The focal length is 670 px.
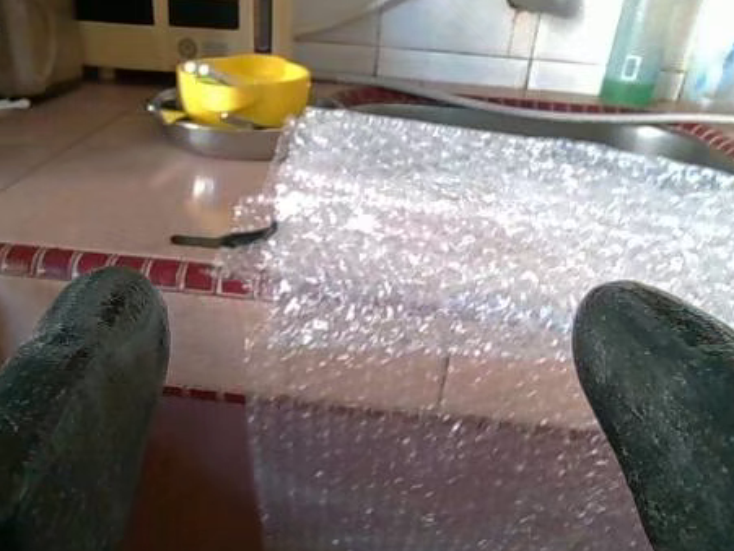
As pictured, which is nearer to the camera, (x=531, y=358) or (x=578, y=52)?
(x=531, y=358)

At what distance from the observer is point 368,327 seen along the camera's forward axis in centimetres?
33.7

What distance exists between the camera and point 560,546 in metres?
0.442

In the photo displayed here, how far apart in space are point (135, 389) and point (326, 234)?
28.3cm

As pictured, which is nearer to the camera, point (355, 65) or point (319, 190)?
point (319, 190)

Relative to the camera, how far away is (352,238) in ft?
1.190

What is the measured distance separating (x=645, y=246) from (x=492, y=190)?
9.5 centimetres

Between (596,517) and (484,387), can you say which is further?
(596,517)

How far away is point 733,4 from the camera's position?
0.810 metres

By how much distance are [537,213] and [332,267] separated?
13.1 cm

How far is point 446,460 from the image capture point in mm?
397

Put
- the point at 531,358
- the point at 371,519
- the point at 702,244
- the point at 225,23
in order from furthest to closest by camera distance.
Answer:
the point at 225,23 > the point at 371,519 > the point at 702,244 > the point at 531,358

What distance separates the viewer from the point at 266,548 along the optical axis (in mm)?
483

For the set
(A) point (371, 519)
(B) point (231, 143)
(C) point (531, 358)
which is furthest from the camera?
(B) point (231, 143)

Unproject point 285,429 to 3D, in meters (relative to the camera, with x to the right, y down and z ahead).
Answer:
(-0.049, 0.093, 0.391)

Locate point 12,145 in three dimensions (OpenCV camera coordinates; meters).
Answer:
(-0.283, -0.104, 0.507)

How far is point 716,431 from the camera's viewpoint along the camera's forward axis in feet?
0.228

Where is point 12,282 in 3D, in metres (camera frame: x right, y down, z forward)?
(-0.198, 0.004, 0.355)

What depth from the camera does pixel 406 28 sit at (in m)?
0.828

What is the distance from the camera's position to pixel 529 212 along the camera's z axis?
0.393 metres

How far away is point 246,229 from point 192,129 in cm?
15.2

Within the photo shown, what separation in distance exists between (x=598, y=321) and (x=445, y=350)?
242mm

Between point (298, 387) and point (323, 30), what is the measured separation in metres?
0.599
